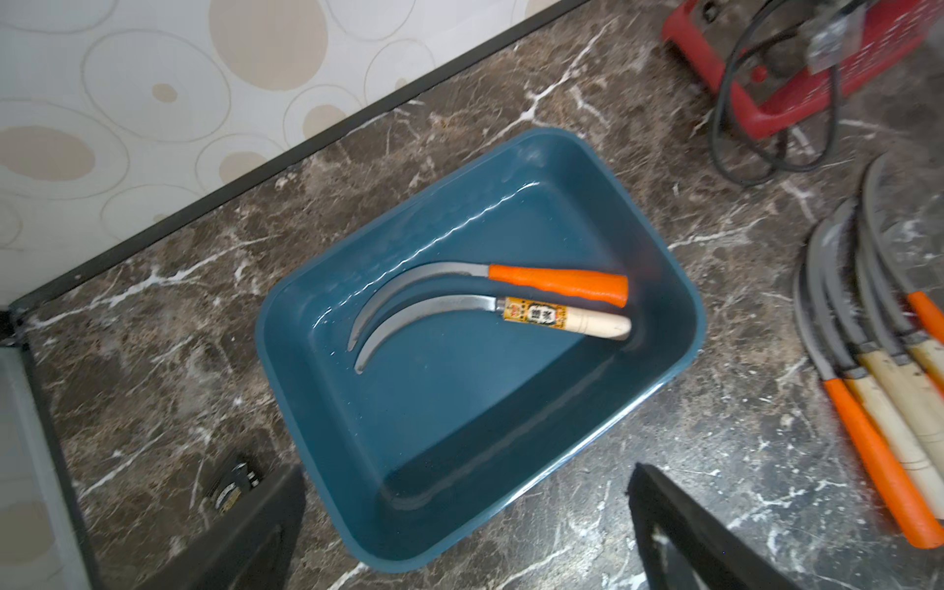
how big is the dark teal storage box lengthwise
Answer in cm. Just the number.
Answer: 35.1
Would a 40 cm slot accommodate the dark teal storage box widthwise?
Answer: yes
How far into the scene is the dark teal storage box, counting from the camera? Answer in cm. Just the number.
Answer: 32.9
Looking at this photo, what's the depth of the orange handle at (557, 282)? Answer in cm. Just the number.
Answer: 34.4
What's the camera's distance to the pale wood handle at (572, 321)? Answer in cm. Just the number.
Answer: 32.9
